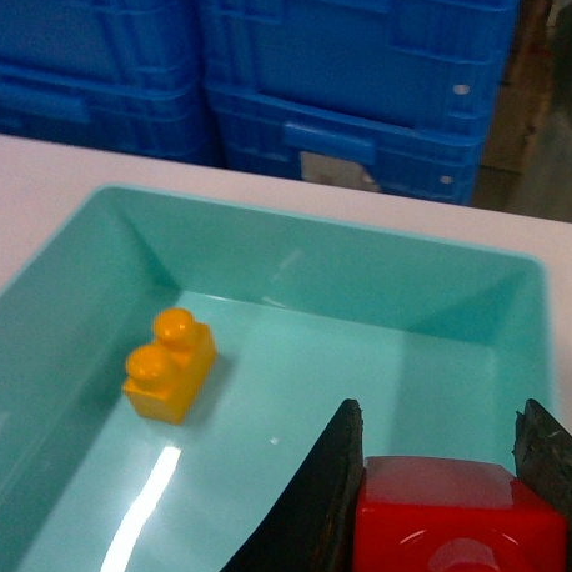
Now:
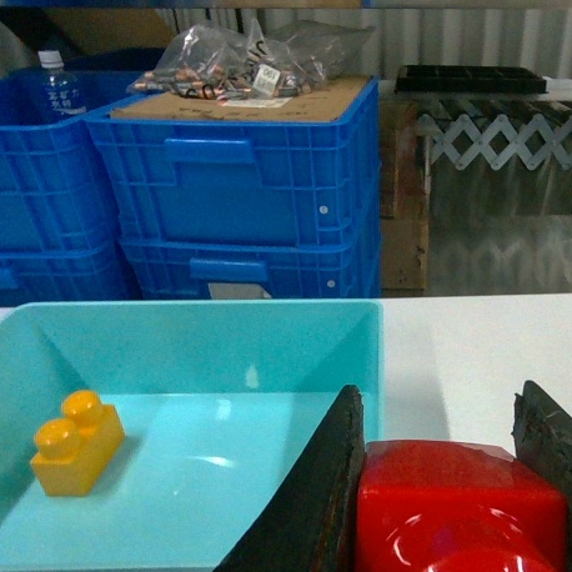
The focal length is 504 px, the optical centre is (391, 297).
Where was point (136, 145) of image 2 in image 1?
out of view
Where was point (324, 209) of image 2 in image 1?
[462, 88]
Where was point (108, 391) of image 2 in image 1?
[195, 288]
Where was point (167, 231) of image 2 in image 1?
[262, 81]
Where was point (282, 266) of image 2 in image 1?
[393, 149]
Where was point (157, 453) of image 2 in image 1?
[253, 384]
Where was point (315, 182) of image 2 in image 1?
[459, 53]
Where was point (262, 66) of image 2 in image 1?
out of view
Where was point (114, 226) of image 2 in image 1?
[198, 63]
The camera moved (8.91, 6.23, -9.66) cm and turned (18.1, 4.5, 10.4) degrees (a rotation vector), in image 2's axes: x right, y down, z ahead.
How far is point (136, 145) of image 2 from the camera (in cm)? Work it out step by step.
Same point in image 1: out of view, so can't triangulate
Depth ≈ 60.5 cm
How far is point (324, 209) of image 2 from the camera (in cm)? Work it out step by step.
Same point in image 1: (462, 88)
Lens distortion: small
Without the rotation = (462, 88) rotated by (-18.1, -4.5, -10.4) degrees = (396, 253)
Parallax in x = 396 - 324 = 72 px
Pixels from centre = 396 - 391 = 5 px
Depth = (focal length × move right - pixels from centre × move ahead) / parallax = (504 × 8.91 - 5 × (-9.66)) / 72 = (4490.64 - (-48.3)) / 72 = 4538.94 / 72 = 63.0 cm
